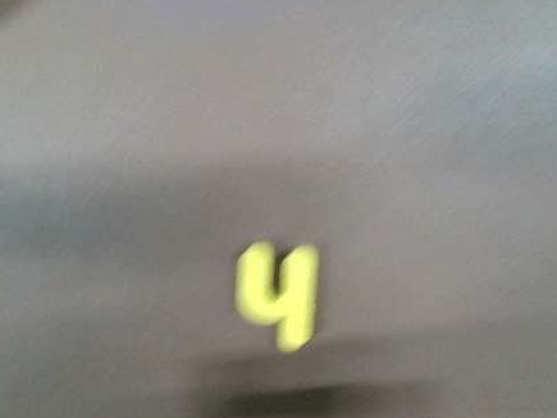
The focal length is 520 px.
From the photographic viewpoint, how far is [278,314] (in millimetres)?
169

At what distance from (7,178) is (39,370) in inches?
2.70

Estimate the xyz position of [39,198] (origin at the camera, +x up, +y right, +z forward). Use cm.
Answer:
(0.3, -8.0, 17.5)

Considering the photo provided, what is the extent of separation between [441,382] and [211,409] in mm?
82

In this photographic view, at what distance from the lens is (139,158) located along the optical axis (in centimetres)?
17.2

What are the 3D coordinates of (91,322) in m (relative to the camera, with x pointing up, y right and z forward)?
(-0.040, -0.065, 0.179)

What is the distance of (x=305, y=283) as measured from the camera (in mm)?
168

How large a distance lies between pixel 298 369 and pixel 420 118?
9.4 cm

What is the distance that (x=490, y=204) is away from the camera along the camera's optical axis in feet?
0.555

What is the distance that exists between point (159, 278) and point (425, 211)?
3.63 inches

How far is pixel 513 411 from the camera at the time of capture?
0.176 meters

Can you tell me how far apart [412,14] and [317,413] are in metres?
0.137

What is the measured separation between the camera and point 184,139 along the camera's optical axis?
0.171 metres

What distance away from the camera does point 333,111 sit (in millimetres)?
168

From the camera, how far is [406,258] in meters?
0.172

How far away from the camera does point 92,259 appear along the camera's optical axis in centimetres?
17.7

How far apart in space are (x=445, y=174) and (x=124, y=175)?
0.105 meters

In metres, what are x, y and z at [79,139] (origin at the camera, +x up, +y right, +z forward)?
(0.023, -0.065, 0.173)
